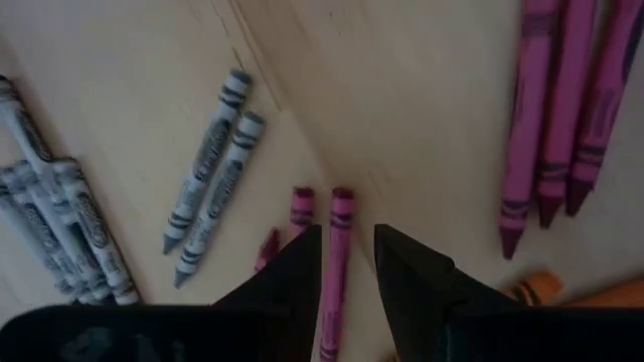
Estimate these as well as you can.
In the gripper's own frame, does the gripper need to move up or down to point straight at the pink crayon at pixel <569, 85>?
up
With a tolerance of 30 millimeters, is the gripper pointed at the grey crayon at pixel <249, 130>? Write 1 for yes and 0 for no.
0
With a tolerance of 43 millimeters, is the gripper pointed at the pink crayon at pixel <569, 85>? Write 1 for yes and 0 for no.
0
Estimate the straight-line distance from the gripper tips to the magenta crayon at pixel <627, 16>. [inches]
about 4.2 inches
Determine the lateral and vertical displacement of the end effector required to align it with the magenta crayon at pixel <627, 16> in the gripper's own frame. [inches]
right: 3.2 inches, then up: 2.7 inches
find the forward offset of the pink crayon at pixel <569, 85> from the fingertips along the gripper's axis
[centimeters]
about 1.2 centimeters
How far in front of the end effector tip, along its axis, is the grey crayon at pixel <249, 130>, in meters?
about 0.033 meters
